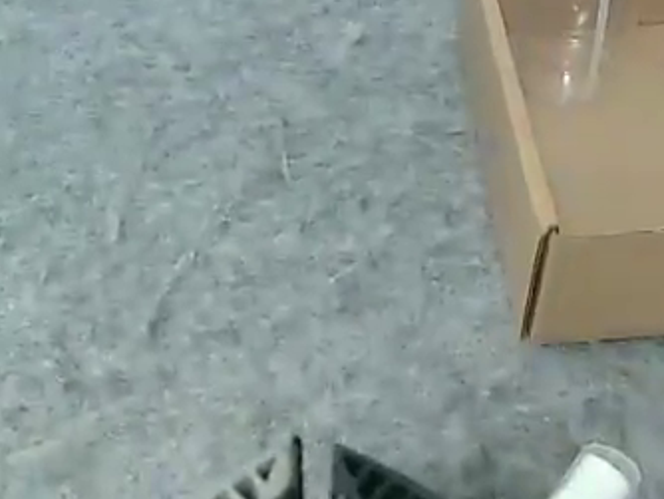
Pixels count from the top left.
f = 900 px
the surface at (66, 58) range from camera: 41 centimetres.
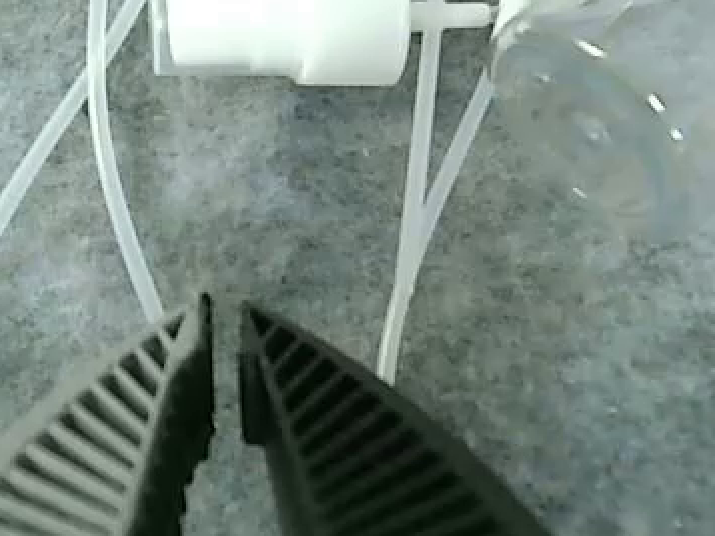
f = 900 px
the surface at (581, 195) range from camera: 14 centimetres.
